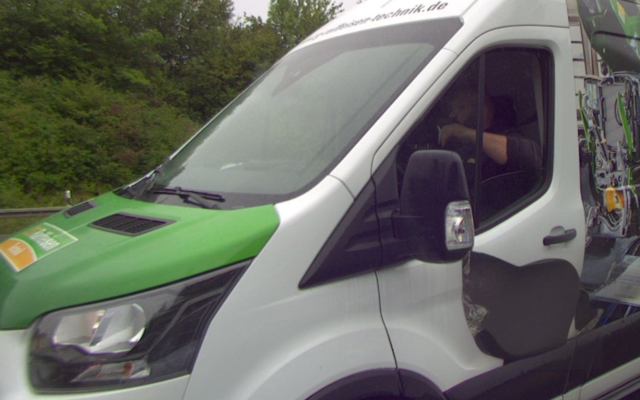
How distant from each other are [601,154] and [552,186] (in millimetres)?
341

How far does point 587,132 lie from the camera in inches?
102

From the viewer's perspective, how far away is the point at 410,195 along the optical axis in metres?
2.82

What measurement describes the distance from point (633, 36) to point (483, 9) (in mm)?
1059

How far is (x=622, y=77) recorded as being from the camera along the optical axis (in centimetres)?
273

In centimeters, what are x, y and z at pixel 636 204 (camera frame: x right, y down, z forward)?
(157, 3, 272)

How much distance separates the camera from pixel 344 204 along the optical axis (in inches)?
159

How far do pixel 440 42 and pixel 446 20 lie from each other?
0.45ft

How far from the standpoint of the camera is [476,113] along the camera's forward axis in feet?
7.73

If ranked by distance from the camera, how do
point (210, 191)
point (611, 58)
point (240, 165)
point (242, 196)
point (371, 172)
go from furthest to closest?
point (240, 165)
point (611, 58)
point (210, 191)
point (242, 196)
point (371, 172)

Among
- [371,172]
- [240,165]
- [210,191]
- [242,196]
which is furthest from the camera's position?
[240,165]

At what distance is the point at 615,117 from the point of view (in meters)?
2.69

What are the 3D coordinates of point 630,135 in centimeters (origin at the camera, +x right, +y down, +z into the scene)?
(157, -31, 277)

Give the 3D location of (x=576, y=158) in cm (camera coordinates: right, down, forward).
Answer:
(117, -18, 254)

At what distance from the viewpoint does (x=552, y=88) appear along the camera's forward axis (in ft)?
8.46

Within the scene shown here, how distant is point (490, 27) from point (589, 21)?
658 millimetres

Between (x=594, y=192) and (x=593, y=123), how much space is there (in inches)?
12.4

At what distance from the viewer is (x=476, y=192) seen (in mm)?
2514

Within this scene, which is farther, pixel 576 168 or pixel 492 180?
pixel 576 168

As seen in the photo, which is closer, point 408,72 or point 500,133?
point 408,72

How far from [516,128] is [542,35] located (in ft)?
1.57

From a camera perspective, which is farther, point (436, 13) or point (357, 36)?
point (357, 36)

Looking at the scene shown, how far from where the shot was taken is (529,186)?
8.67 ft
